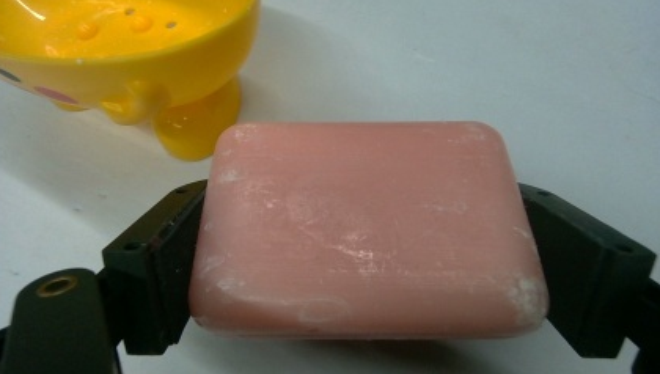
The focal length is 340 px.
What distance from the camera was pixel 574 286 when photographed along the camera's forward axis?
7.1 centimetres

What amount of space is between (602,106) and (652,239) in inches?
2.09

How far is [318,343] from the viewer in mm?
101

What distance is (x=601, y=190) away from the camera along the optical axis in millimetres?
117

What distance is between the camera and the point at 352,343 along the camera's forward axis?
0.331 ft

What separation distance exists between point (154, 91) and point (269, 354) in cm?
8.0

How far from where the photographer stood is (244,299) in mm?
64

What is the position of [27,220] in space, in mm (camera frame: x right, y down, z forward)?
(-110, 12, 122)

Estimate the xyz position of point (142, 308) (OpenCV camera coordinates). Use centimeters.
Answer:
(-3.7, 2.4, 6.6)

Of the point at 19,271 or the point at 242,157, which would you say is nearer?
the point at 242,157

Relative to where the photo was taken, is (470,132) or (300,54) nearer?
(470,132)

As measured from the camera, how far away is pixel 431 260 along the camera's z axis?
0.066 m

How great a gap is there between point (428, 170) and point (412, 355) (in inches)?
2.26

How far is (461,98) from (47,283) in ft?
0.456

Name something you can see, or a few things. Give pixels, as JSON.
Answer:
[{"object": "yellow soap dish", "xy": [137, 52]}]

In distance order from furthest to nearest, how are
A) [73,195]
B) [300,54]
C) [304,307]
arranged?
[300,54]
[73,195]
[304,307]

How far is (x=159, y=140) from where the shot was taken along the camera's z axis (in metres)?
0.126

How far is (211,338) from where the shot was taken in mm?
103
